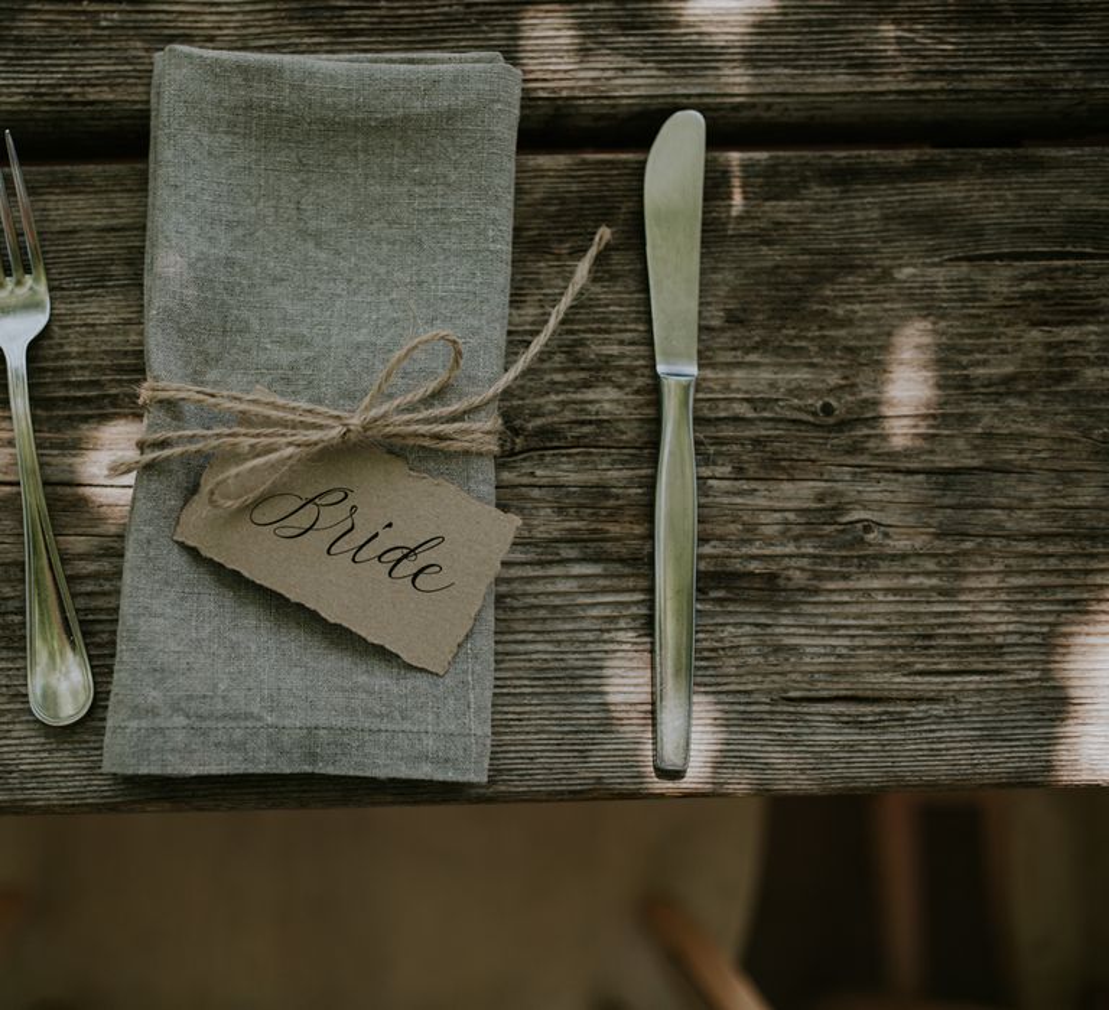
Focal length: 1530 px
For my lab report, what is the width of the folded linen napkin @ column 306, row 318? Use centimeters.
11cm
What's the camera depth reading for the butter knife @ column 677, row 427? Use centimeters.
51cm
Out of the kraft paper tag @ column 364, row 547 and the butter knife @ column 677, row 427, which has the greater longest dimension?
the butter knife
How long is the twine bow @ column 334, row 426, measured along its longest visible side? Use centimeters.
16cm
